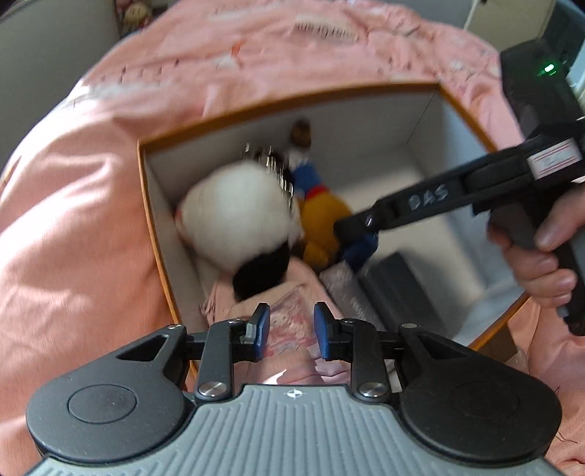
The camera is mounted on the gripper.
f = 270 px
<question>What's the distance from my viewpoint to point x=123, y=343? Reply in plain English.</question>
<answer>Somewhere near 12.9 centimeters.</answer>
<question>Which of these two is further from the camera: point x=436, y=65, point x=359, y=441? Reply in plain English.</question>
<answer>Point x=436, y=65 is more distant.</answer>
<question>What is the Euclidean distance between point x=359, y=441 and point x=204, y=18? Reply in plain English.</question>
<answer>Around 86.2 centimeters.</answer>
